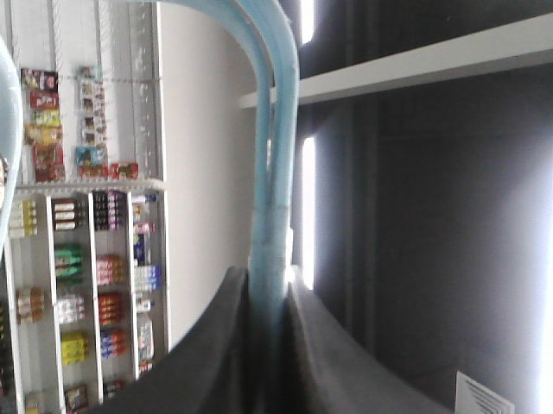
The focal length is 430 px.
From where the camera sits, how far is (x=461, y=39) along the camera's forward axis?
2.068 metres

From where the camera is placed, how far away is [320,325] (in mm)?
87

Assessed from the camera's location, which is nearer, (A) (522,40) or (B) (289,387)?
(B) (289,387)

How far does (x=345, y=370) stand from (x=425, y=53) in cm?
242.1

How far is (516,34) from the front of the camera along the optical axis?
187.5 centimetres

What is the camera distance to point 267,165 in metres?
0.109

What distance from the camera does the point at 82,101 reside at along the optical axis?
3682 mm

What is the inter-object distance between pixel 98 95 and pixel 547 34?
3275mm

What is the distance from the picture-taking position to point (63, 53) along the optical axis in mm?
3604

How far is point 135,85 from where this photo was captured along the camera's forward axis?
386.0cm

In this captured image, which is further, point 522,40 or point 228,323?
point 522,40

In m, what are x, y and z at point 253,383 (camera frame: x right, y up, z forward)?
(-0.003, -0.045, 0.100)

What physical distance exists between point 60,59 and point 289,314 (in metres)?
4.051

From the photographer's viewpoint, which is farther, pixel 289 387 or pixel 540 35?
pixel 540 35

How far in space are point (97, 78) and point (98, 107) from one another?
244mm

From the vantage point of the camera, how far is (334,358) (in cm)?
7.6

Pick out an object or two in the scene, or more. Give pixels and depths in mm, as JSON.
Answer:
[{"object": "basket", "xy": [275, 155], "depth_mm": 108}]

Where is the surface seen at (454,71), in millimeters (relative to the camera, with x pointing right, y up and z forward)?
(959, 598, 2186)
